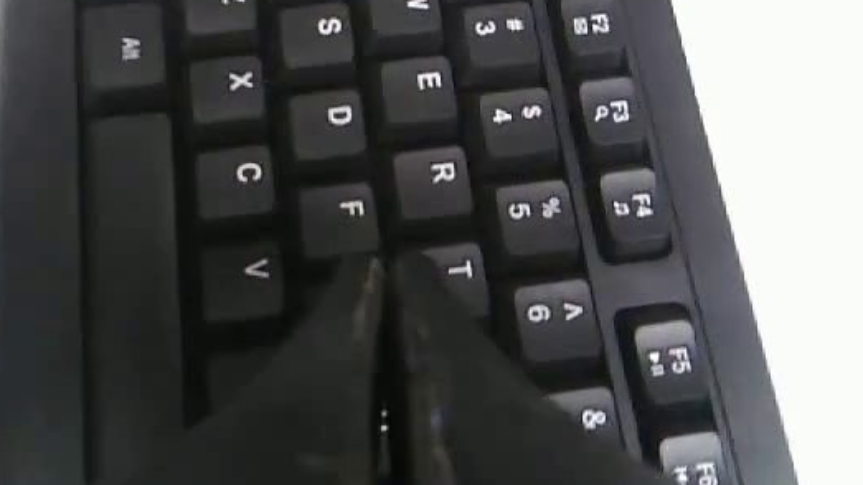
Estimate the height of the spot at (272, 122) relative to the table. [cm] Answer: Its height is 1.7 centimetres.
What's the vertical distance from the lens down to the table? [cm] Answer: It's 17.4 centimetres up.
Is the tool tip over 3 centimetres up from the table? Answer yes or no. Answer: Yes.
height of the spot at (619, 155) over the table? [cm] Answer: It's 2.1 centimetres up.
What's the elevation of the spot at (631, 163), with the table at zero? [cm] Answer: It's 2.0 centimetres up.
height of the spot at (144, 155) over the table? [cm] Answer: Its height is 1.7 centimetres.
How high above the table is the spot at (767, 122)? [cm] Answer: Its height is 0.0 centimetres.
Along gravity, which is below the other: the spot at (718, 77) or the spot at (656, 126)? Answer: It's the spot at (718, 77).
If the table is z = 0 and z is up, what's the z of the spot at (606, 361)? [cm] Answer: It's 2.0 centimetres up.
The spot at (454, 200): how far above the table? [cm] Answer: Its height is 2.1 centimetres.
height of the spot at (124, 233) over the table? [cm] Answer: It's 1.7 centimetres up.
